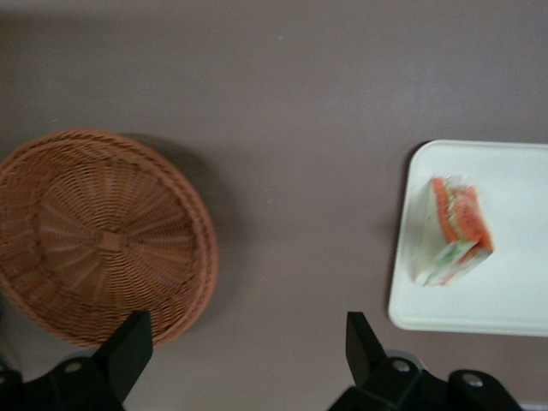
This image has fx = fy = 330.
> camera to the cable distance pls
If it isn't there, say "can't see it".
can't see it
> Distance from camera to the round reddish-brown basket seen at (95,232): does it exceed 40 inches? Return a boolean. If it isn't there, say "can't see it".
false
